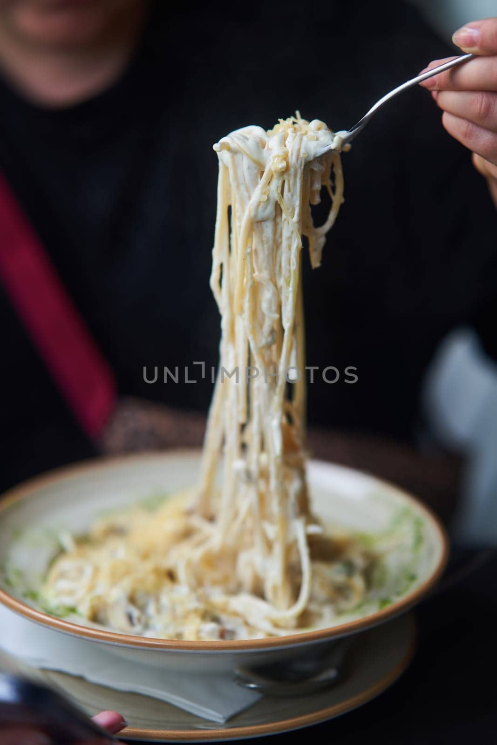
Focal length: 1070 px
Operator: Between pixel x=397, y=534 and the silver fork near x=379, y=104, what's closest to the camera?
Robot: The silver fork near x=379, y=104 sits closer.
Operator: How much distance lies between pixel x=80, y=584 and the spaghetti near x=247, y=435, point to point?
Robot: Somewhere around 137 millimetres.
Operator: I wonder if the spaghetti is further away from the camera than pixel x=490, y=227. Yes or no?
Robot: No.
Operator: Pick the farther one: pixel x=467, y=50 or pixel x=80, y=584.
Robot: The farther one is pixel x=80, y=584.
